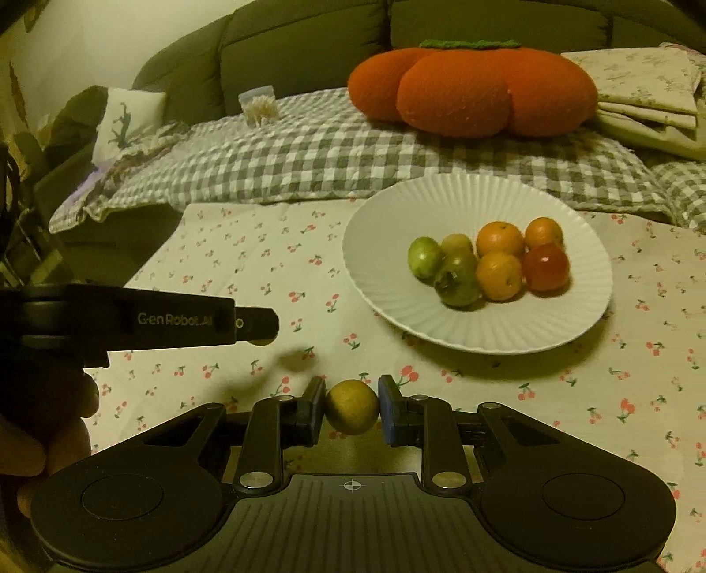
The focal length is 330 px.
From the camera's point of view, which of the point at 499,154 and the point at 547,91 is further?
the point at 499,154

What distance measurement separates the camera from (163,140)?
0.743m

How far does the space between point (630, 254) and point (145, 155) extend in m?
1.018

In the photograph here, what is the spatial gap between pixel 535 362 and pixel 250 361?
201 millimetres

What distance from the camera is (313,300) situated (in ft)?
0.881

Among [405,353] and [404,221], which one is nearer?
[405,353]

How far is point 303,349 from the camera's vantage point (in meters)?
0.235

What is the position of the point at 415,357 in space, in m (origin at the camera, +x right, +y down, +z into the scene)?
(0.040, 0.034, 0.210)

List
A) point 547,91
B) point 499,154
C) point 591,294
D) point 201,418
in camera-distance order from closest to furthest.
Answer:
1. point 201,418
2. point 591,294
3. point 547,91
4. point 499,154

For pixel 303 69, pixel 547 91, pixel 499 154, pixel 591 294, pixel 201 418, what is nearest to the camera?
pixel 201 418

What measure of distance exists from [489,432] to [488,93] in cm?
32.6

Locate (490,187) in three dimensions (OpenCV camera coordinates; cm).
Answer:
(12.9, -11.1, 28.1)

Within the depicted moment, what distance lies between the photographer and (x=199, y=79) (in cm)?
82.9

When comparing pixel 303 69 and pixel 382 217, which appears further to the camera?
pixel 303 69

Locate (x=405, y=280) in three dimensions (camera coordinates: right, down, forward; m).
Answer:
(0.037, -0.018, 0.236)

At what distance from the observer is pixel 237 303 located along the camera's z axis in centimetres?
28.7

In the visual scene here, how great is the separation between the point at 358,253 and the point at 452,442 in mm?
180

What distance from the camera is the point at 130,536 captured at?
0.112ft

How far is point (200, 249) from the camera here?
376 mm

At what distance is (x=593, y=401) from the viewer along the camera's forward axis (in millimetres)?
157

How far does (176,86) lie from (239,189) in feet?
2.891

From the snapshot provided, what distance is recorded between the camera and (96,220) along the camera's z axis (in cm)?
60.6

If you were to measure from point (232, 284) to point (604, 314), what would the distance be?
0.329m
